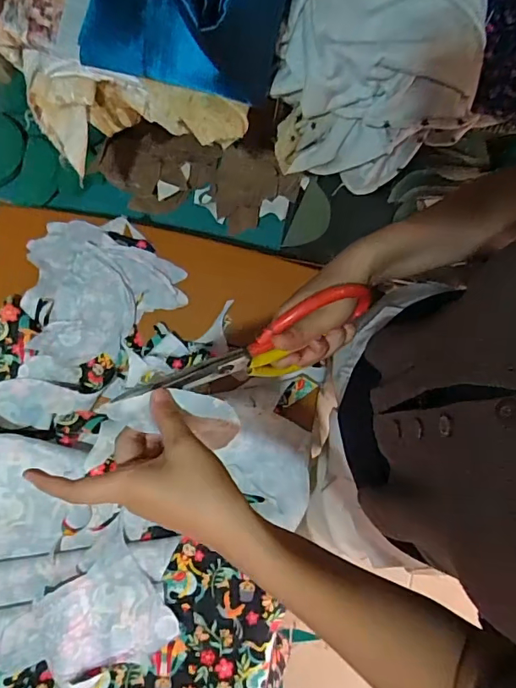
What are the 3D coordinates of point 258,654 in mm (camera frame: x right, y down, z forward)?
(0, 339, 518)

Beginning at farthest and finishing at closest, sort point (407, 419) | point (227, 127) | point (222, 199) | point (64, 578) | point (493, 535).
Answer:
point (222, 199) > point (64, 578) > point (227, 127) > point (407, 419) > point (493, 535)

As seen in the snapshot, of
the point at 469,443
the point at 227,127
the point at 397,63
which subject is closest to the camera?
the point at 469,443

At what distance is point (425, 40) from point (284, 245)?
0.348 m

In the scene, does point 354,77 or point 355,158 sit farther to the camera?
point 355,158

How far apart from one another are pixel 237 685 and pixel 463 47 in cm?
65.8

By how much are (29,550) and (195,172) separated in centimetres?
55.8

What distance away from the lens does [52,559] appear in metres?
0.530

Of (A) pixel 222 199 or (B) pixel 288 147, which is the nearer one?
(B) pixel 288 147

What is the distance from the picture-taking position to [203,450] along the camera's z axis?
316 mm

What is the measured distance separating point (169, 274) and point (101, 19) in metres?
0.275

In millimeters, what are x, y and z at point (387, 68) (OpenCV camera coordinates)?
(109, -231, 400)

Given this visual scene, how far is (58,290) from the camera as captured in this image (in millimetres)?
586

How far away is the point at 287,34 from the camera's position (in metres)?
0.431

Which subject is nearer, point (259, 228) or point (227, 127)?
point (227, 127)

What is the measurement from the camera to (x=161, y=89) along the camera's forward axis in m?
0.461

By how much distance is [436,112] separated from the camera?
42.8cm

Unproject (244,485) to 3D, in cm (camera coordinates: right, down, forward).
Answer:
(-1.6, 16.5, 55.6)

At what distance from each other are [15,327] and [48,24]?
32.3 centimetres

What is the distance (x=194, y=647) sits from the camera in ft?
1.700

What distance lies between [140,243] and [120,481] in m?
0.384

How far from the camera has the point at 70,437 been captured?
0.549 meters

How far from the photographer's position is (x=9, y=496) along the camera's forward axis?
55.6 cm
